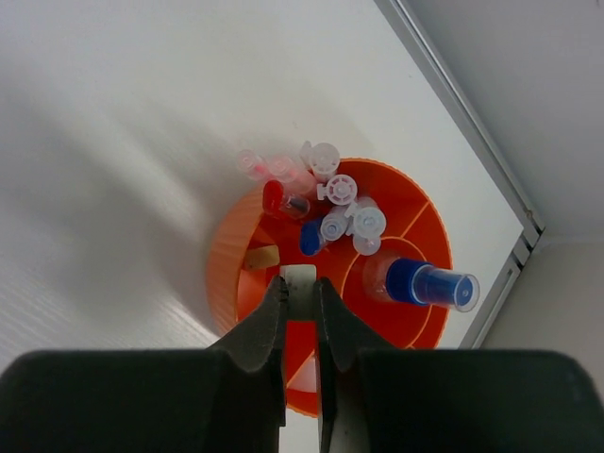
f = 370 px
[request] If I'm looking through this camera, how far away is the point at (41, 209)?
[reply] 216 millimeters
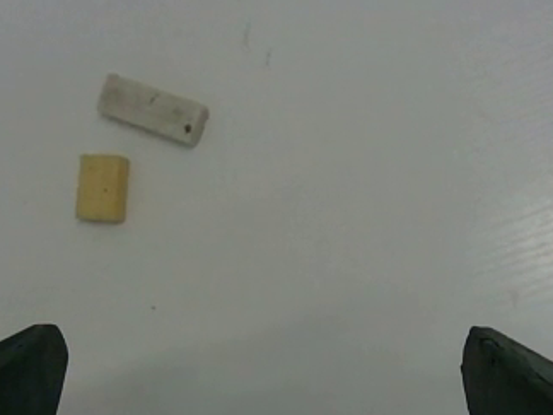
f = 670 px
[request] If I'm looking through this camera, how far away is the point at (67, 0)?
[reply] 360 millimeters
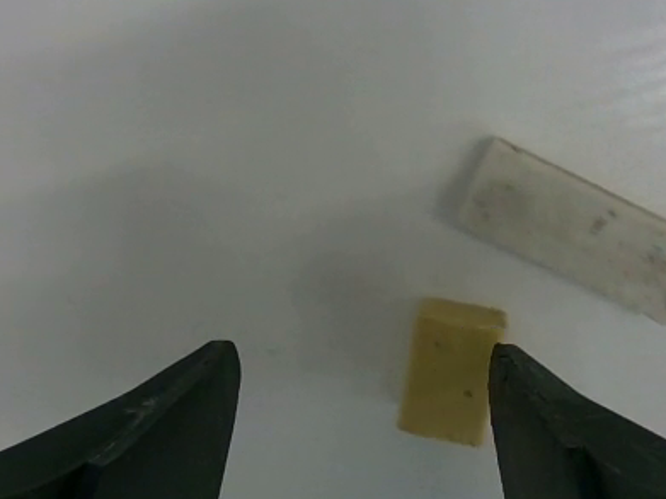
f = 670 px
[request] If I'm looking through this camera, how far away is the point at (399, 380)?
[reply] 170 millimeters
